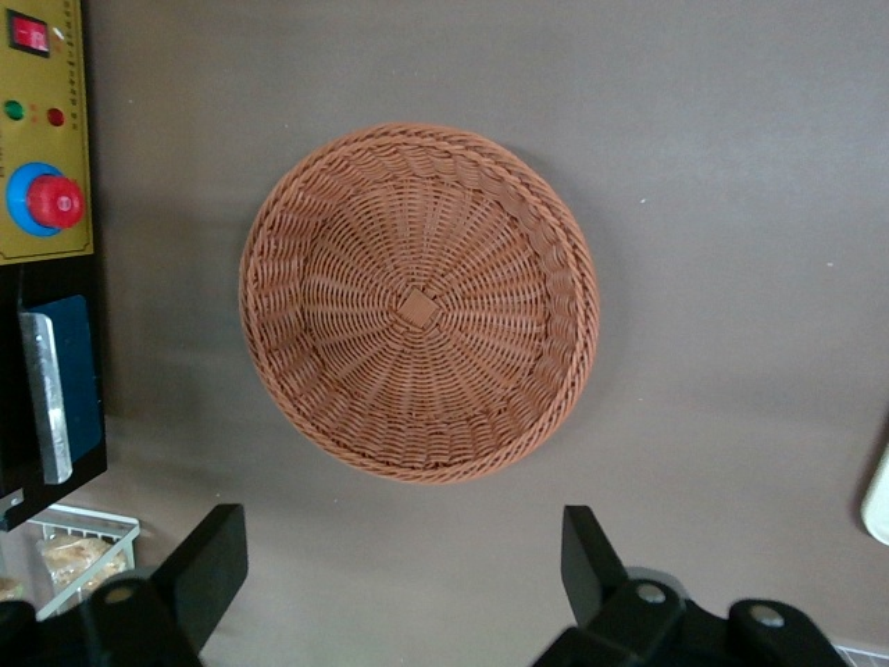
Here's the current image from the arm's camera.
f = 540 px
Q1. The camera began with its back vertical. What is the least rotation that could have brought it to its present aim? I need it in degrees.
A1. 71

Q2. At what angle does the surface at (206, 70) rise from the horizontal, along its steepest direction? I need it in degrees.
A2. 0

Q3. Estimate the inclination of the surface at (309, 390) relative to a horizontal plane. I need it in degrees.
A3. 60

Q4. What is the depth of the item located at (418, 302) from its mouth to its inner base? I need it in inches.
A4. 1.8

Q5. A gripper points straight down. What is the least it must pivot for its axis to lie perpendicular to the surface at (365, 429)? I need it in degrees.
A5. 57

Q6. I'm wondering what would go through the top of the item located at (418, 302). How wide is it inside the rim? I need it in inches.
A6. 10.8

